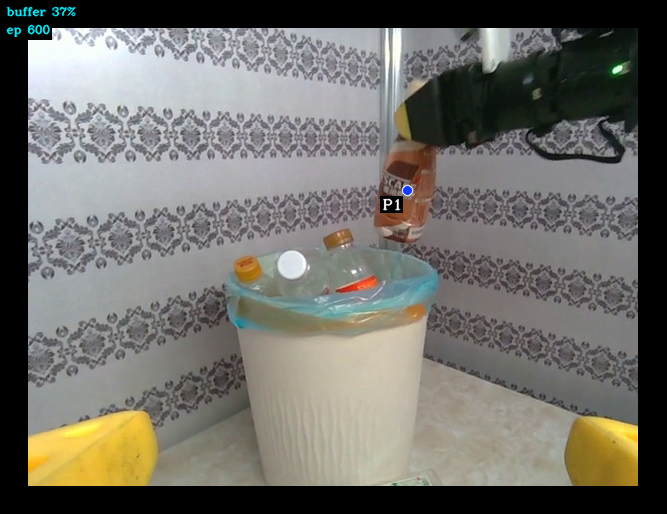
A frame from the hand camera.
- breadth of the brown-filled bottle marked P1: 5 cm
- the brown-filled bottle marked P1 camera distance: 41 cm
